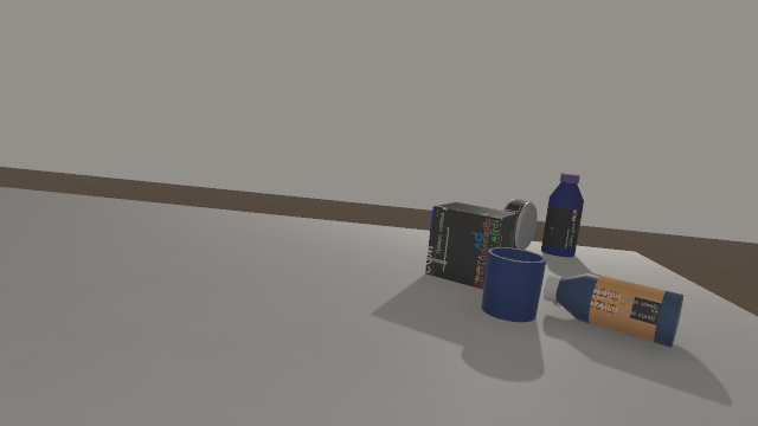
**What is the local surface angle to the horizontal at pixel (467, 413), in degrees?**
0

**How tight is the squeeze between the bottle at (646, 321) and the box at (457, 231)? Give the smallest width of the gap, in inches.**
2.7

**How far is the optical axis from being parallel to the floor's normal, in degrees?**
80

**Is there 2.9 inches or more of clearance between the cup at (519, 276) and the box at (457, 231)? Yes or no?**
No.

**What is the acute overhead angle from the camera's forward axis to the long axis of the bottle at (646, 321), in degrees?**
55

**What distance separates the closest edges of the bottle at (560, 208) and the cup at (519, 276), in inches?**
11.8

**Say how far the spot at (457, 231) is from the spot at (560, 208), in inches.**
11.2

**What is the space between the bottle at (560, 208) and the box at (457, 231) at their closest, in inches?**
8.1

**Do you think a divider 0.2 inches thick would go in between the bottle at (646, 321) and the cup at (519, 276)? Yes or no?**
Yes.

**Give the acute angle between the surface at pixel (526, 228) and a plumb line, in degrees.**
0

